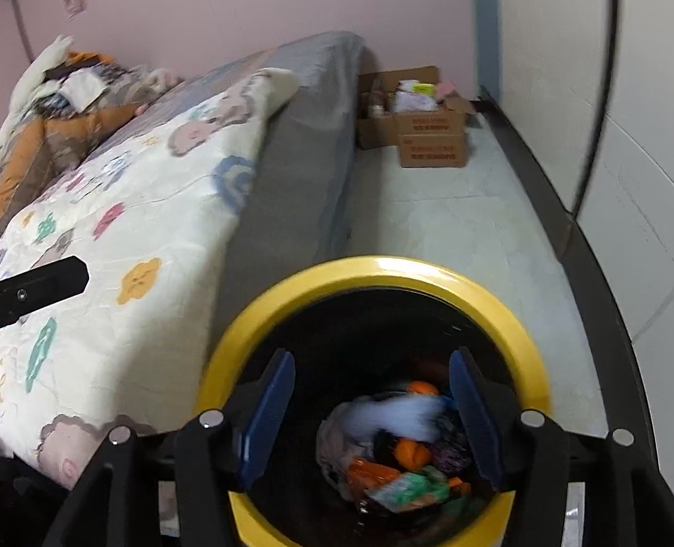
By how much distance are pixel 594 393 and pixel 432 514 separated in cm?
57.7

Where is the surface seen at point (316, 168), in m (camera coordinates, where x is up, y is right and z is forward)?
(0.223, -0.047, 0.675)

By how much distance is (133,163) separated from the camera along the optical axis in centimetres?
52.0

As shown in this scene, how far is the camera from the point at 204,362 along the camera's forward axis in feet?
0.884

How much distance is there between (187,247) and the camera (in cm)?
30.3

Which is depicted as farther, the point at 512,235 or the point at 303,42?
the point at 303,42

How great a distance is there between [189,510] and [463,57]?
1.865 m

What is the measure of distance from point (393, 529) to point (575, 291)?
77.5 centimetres

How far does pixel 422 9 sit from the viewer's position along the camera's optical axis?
3.872ft

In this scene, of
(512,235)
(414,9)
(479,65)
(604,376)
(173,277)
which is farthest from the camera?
(479,65)

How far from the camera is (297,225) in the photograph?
0.539 meters

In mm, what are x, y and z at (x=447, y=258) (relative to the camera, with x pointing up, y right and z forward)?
(47, 338, 976)

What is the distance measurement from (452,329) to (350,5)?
165.2 centimetres

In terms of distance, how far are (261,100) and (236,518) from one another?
1.741 feet

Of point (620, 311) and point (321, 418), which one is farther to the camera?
point (620, 311)

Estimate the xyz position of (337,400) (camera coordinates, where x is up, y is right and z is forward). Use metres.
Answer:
(-0.175, -0.002, 0.430)

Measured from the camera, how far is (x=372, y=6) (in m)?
1.206

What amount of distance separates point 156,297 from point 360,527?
1.184 feet

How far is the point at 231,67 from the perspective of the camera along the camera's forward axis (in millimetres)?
1338

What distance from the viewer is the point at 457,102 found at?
1409 millimetres

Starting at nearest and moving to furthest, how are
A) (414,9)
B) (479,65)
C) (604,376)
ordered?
(604,376)
(414,9)
(479,65)

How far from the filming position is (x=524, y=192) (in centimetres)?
107.8

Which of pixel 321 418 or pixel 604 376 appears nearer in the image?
pixel 321 418
